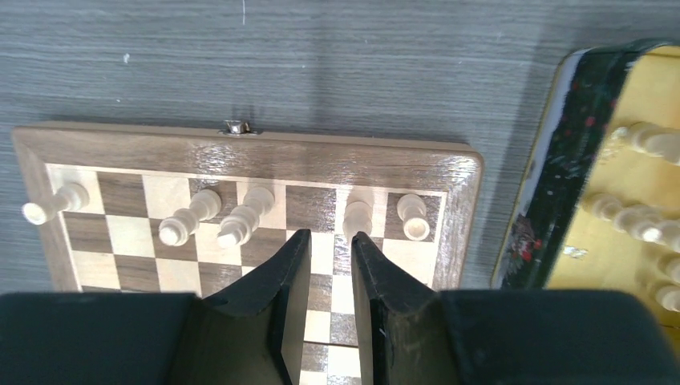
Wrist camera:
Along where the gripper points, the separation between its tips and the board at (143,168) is 6.9 centimeters.
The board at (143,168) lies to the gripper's left.
